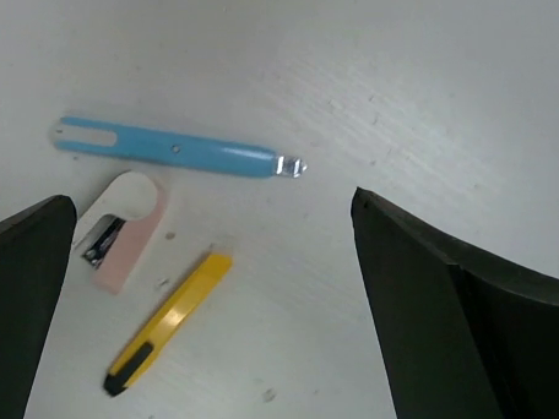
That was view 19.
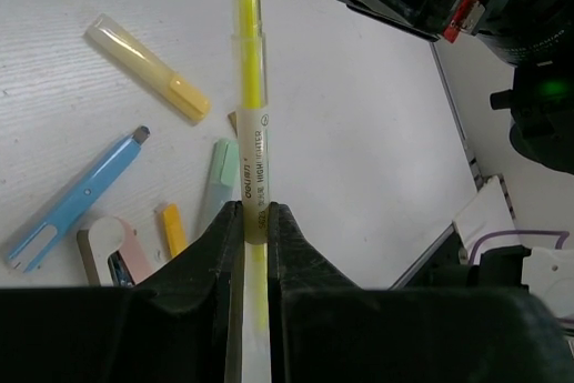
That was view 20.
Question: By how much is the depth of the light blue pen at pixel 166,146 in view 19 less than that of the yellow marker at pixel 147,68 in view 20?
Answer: 0.096 meters.

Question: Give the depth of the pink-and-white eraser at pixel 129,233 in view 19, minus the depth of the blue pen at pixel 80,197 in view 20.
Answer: -0.058 meters.

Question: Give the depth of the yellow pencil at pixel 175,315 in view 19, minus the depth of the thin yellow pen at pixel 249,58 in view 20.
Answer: 0.149 meters.

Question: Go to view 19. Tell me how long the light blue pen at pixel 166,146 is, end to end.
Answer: 0.143 meters.

